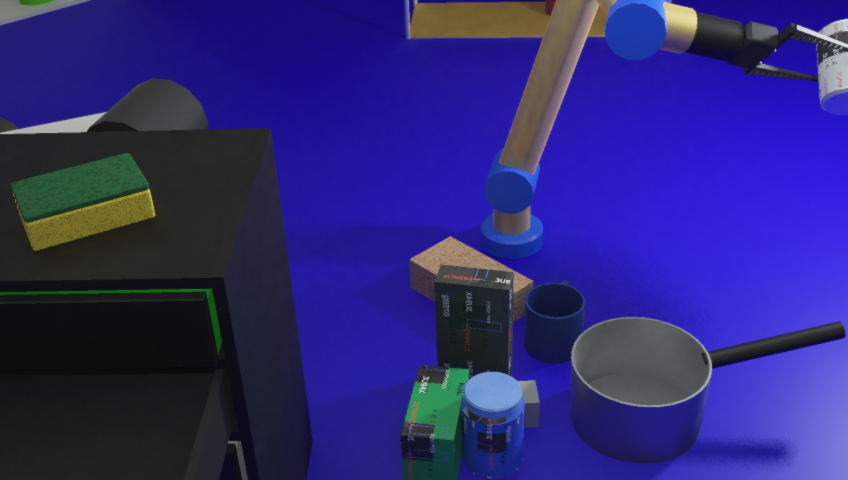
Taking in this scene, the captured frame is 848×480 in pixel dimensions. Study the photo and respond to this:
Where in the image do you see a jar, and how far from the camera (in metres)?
[492, 425], 1.164 metres

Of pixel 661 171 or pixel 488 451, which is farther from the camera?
pixel 661 171

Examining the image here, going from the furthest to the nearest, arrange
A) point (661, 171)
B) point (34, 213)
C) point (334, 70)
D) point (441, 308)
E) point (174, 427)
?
1. point (334, 70)
2. point (661, 171)
3. point (441, 308)
4. point (174, 427)
5. point (34, 213)

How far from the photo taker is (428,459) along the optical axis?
1.19 metres

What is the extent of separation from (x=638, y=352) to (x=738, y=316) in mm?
211

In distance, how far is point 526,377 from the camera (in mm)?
1368

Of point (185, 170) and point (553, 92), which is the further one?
point (553, 92)

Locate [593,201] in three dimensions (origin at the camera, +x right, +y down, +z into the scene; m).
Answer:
(0.291, -0.066, 1.739)

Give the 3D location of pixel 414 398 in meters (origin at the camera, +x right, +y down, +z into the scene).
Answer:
(-0.011, 0.192, 1.225)

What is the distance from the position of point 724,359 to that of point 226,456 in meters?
0.64

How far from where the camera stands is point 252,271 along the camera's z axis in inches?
36.84

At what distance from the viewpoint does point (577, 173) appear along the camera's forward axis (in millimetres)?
1821

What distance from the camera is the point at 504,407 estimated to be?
1.16 m

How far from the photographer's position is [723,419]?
4.227 ft

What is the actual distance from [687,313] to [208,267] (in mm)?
852

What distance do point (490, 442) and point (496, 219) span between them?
1.640 ft

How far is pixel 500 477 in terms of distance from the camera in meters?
1.21

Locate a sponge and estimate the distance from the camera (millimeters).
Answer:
(82, 201), 863 millimeters

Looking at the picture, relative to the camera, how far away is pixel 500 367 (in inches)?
51.42
